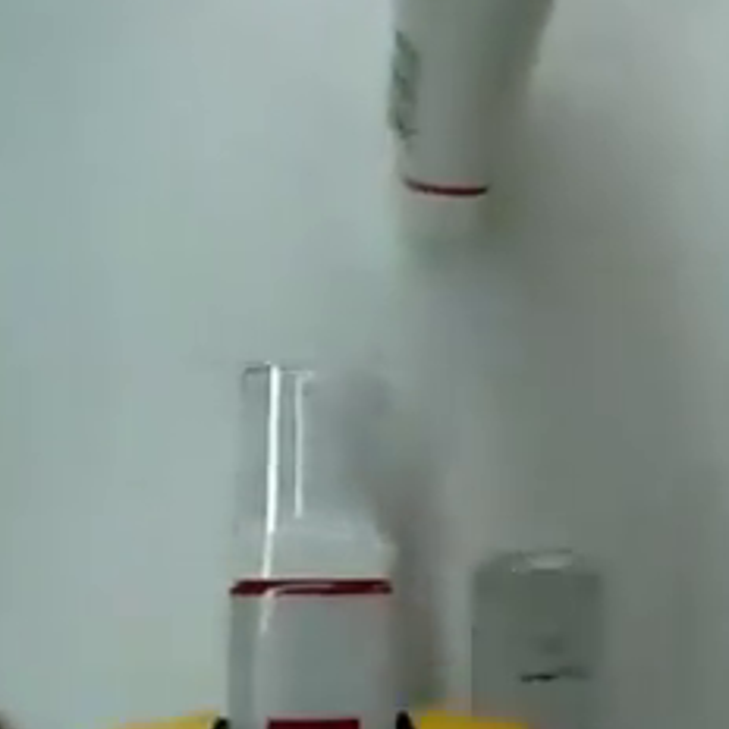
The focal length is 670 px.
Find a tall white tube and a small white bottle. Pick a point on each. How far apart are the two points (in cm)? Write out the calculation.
Tall white tube: at (460, 4), depth ≈ 9.4 cm
Small white bottle: at (315, 699), depth ≈ 10.4 cm
Gap in the image plane ≈ 12.0 cm
Depth gap = 10.4 − 9.4 = 1.0 cm
Total distance = √(gap in the image plane² + depth gap²) = √(12.0² + 1.0²) = 12.0 cm
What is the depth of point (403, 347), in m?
0.177
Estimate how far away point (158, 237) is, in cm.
19.1
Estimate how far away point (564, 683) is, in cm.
12.6
